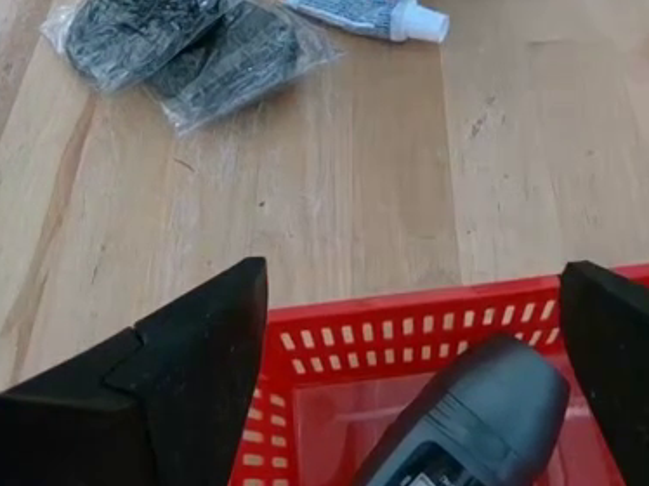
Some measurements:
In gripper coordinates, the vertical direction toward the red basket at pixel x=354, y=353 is down.
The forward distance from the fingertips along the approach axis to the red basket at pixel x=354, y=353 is 7.1 centimetres.
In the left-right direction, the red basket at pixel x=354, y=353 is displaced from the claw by 1.1 centimetres left.
